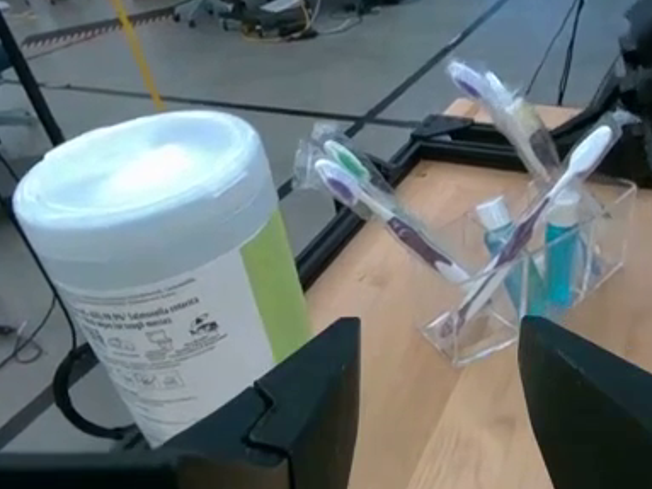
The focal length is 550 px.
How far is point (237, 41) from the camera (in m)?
4.18
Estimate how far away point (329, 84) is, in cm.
323.8
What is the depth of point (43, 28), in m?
4.99
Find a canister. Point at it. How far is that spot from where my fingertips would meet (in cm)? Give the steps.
Where the fingertips would meet: pixel (436, 335), depth ≈ 11.0 cm
Canister: pixel (169, 275), depth ≈ 21.4 cm
Ahead = object depth - fingertip depth = 21.4 - 11.0 = 10.4 cm
Right of the fingertips ≈ -9.4 cm
Down from the fingertips ≈ -0.5 cm
Total distance = √(ahead² + right² + down²) = √(10.4² + (-9.4)² + (-0.5)²) = 14.0 cm
